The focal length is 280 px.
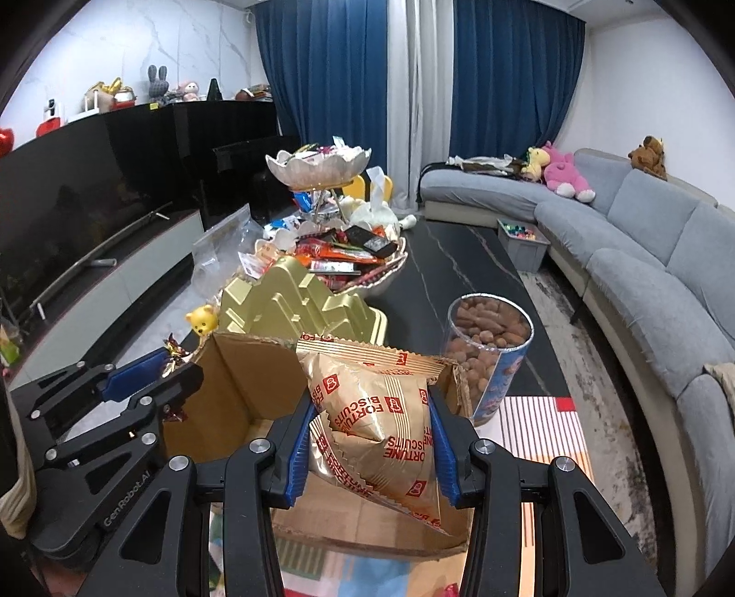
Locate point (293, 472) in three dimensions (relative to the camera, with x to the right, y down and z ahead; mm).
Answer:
(-22, 43, 68)

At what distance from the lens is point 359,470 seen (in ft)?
0.288

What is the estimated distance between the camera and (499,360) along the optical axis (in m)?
0.251

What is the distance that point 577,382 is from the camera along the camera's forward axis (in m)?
0.826

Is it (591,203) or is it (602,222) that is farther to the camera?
(591,203)

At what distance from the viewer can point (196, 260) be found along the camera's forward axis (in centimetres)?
41.5

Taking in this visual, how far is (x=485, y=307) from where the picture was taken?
31.4cm

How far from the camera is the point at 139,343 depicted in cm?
102.3

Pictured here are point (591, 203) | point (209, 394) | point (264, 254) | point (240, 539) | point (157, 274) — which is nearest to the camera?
point (240, 539)

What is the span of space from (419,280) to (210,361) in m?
0.471

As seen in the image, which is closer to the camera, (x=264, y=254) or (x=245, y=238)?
(x=264, y=254)

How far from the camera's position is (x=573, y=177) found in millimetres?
1507

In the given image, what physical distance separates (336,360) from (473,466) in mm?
63

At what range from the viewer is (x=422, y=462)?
3.59 inches

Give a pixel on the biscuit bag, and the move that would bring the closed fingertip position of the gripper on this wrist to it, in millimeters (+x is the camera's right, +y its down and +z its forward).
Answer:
(376,426), offset (1, 1, -39)

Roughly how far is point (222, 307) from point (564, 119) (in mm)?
2952

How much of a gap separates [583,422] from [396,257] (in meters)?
0.832

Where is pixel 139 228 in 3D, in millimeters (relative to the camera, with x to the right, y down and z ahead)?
(-1369, -518, 1192)
